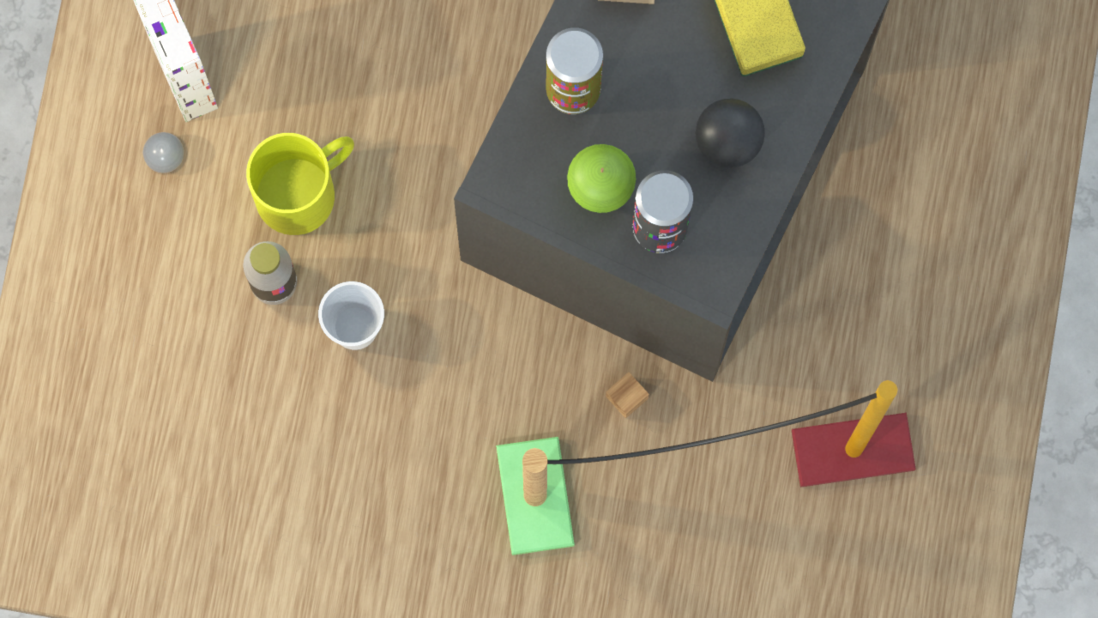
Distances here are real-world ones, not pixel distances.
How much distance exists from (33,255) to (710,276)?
76.4 centimetres

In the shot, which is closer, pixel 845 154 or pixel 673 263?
pixel 673 263

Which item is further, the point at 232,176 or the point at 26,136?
the point at 26,136

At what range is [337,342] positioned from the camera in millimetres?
3726

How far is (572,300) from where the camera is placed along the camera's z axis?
3739 millimetres

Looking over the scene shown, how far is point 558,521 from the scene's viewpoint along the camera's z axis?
3758mm

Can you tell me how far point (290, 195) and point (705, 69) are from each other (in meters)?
0.522

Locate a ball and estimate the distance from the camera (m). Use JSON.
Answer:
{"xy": [730, 133], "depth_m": 3.470}

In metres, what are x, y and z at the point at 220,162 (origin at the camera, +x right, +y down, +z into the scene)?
(-0.347, -0.154, 3.842)

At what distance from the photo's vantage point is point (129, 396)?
12.453 ft

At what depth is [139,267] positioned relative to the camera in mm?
3821

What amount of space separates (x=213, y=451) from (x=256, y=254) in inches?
8.98

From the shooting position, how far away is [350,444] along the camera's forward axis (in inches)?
149.10

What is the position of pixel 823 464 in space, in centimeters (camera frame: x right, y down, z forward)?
(28.3, 16.1, 376.9)

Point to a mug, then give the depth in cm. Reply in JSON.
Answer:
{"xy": [294, 181], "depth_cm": 383.4}

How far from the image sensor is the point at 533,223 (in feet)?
11.548

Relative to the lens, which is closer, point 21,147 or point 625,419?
point 625,419

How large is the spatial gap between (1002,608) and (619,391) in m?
0.453

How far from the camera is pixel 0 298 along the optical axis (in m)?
3.817
